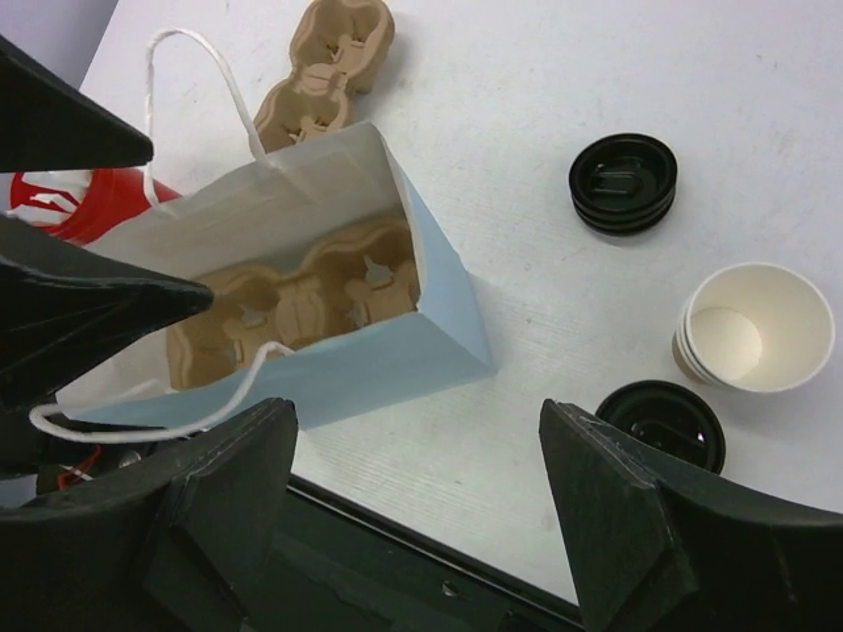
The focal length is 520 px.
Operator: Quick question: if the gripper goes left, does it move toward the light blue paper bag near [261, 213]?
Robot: Yes
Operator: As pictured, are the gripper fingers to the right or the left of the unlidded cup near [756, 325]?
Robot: left
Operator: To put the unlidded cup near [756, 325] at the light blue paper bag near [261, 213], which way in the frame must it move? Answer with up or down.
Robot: up
